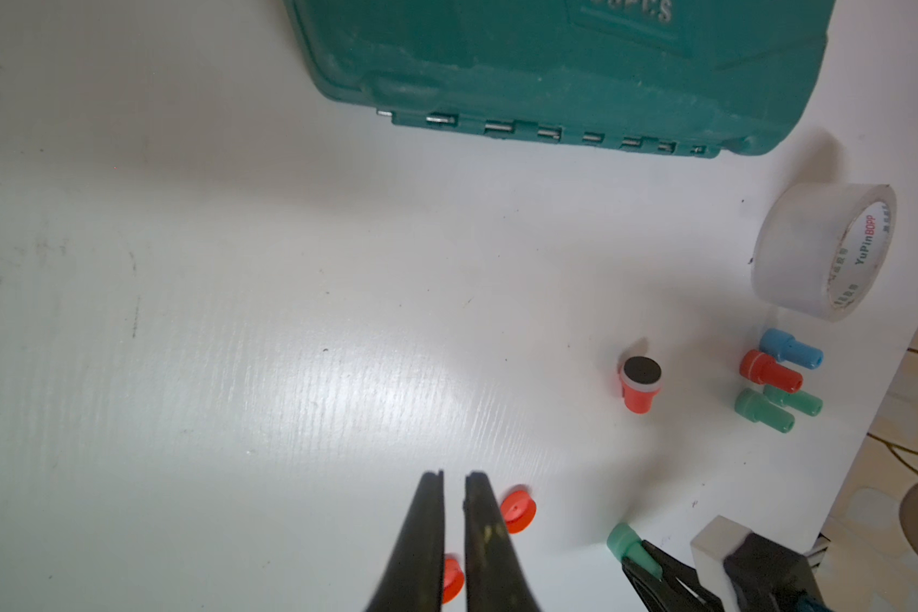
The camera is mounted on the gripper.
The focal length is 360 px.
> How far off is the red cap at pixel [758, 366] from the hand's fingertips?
Around 0.350 meters.
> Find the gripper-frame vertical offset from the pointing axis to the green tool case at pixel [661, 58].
0.098 meters up.
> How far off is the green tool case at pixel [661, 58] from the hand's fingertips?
Around 0.158 meters.
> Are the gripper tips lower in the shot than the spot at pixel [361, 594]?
No.
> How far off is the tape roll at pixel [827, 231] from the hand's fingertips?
Around 0.321 meters.
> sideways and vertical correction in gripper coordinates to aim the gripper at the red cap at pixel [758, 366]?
0.268 meters right, 0.116 meters down.
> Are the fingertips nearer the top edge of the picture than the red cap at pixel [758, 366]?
No.
